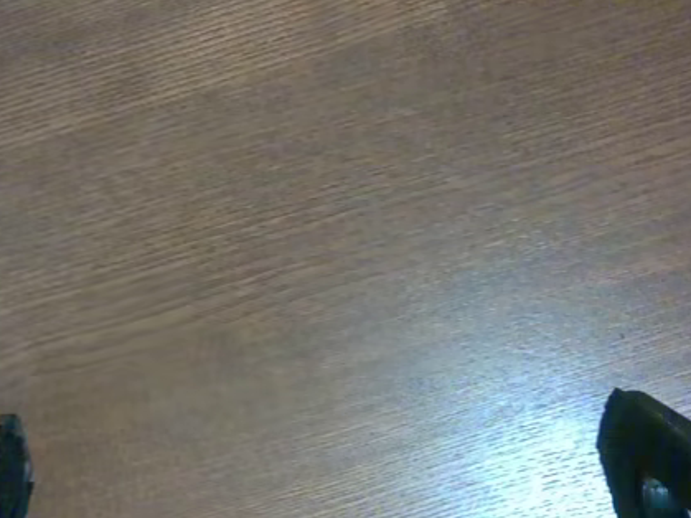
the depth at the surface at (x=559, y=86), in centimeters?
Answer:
25.6 centimeters.
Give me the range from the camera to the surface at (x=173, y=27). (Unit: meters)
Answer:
0.232 meters.
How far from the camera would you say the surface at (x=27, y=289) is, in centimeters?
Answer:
23.1 centimeters.
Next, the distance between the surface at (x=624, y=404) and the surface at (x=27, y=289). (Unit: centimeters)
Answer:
23.8 centimeters.
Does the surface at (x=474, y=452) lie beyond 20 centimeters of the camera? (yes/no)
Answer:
Yes.
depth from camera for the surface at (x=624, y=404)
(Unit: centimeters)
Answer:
8.5 centimeters.
